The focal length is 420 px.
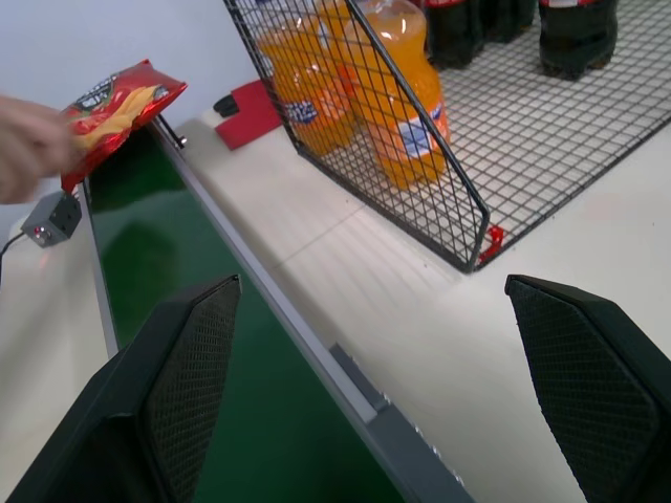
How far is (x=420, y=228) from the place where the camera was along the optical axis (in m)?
0.310

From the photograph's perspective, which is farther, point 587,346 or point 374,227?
point 374,227

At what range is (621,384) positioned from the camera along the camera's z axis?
6.3cm

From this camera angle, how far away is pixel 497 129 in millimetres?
354

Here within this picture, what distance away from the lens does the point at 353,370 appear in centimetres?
16.7

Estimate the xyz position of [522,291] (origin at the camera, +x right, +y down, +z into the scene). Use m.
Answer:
(0.044, 0.009, 0.097)

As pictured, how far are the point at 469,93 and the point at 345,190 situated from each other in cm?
16.1

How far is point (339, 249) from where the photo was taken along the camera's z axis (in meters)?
0.326

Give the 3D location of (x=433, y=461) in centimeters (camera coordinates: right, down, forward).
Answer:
(3.2, 6.9, 13.5)

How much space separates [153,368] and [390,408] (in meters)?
0.109

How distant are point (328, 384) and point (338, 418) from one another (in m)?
0.015

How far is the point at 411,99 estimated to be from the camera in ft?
0.659

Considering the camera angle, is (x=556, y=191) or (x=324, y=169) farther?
(x=324, y=169)

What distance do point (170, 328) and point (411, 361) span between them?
0.632 ft

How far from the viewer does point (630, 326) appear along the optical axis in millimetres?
70

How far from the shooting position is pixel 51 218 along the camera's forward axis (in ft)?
1.569

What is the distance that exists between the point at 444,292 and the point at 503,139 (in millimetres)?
158

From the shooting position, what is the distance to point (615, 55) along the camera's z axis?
371 millimetres

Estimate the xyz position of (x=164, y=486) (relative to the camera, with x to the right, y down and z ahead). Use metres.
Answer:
(-0.026, 0.035, 0.062)

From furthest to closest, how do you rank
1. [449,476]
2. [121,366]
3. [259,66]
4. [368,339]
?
1. [259,66]
2. [368,339]
3. [449,476]
4. [121,366]

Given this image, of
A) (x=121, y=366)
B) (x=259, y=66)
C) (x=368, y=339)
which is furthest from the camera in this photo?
(x=259, y=66)

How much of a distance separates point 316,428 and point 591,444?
101 millimetres
